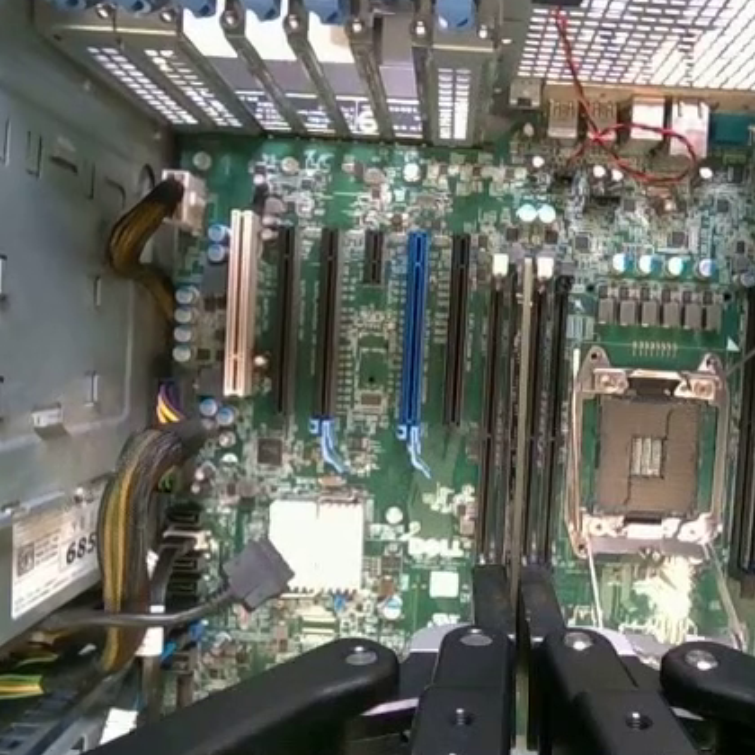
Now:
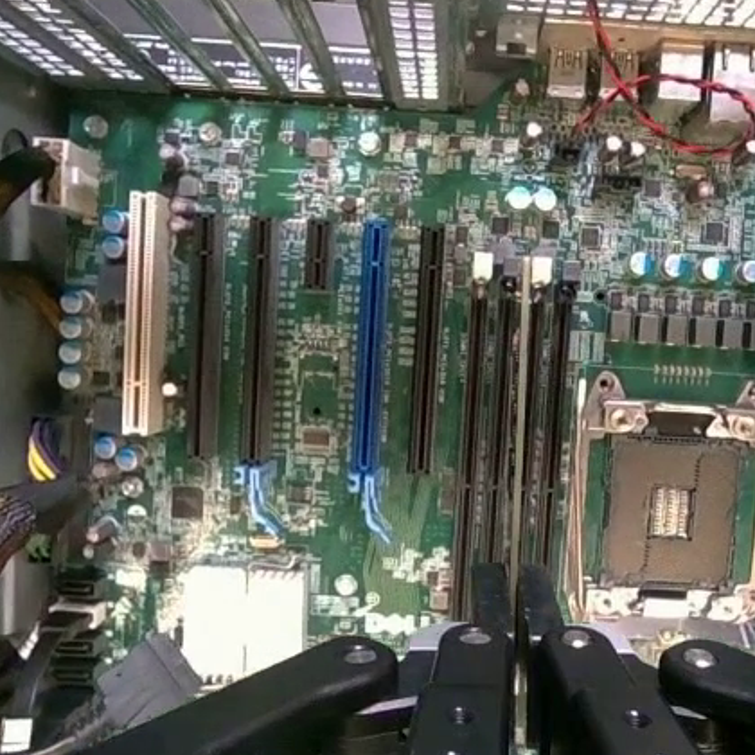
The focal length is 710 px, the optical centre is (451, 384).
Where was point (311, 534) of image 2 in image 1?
[367, 476]
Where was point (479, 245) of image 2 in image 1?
[496, 249]
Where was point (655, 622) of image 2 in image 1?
[636, 541]
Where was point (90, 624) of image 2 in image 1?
[195, 546]
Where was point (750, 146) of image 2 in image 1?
[703, 172]
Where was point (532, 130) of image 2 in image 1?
[537, 161]
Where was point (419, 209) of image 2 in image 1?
[450, 222]
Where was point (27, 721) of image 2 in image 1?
[161, 607]
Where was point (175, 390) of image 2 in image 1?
[263, 362]
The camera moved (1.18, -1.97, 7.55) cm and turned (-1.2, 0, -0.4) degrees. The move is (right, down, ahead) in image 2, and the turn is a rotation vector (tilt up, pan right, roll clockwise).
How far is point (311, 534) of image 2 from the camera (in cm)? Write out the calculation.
Same point in image 1: (367, 476)
Lens distortion: small
Without the rotation = (367, 476) rotated by (1.2, 0, 0.4) degrees = (367, 460)
Shift in y = 460 - 534 = -74 px
Pixels from centre = 460 - 384 = 76 px
Depth = (focal length * move down - pixels from centre * move ahead) / shift = (710 * (-1.97) - 76 * 7.55) / (-74) = (-1398.7 - 573.8) / (-74) = -1972.5 / (-74) = 26.7 cm
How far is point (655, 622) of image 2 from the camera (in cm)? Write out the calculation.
Same point in image 1: (636, 541)
Lens distortion: small
Without the rotation = (636, 541) rotated by (1.2, 0, 0.4) degrees = (634, 527)
Shift in y = 527 - 622 = -95 px
Pixels from centre = 527 - 384 = 143 px
Depth = (focal length * move down - pixels from centre * move ahead) / shift = (710 * (-1.97) - 143 * 7.55) / (-95) = (-1398.7 - 1079.65) / (-95) = -2478.35 / (-95) = 26.1 cm
